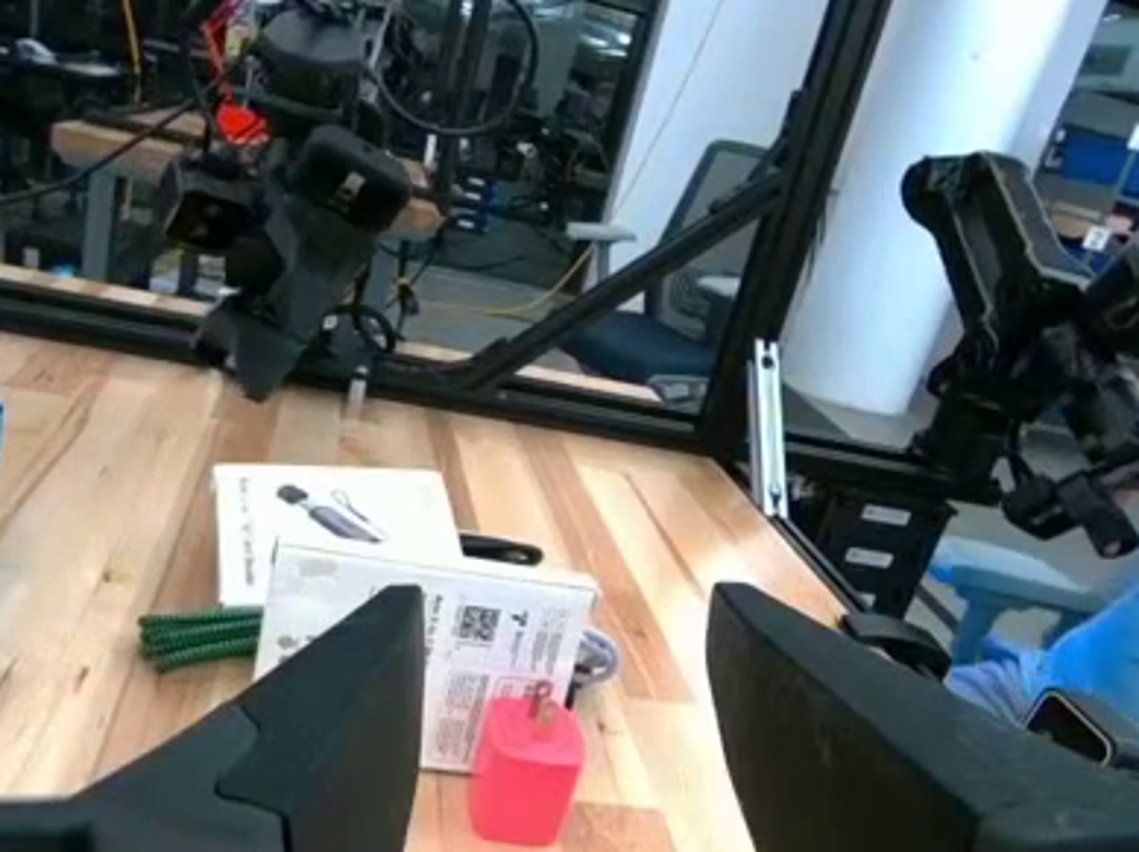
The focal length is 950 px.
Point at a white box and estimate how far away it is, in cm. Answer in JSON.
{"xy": [505, 613], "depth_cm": 33.1}
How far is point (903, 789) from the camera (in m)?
0.067
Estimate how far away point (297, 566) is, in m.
0.327
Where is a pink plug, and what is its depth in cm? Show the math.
Position in the image: (531, 750)
Edges: (509, 841), (547, 687)
Span in the image = √((547 - 509)² + (841 - 687)²) = 159 px
Actual span ≈ 5.4 cm
Distance from the camera = focal length × actual span / span in the image = 950 × 5.4 / 159 = 32.3 cm
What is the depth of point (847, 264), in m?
4.522
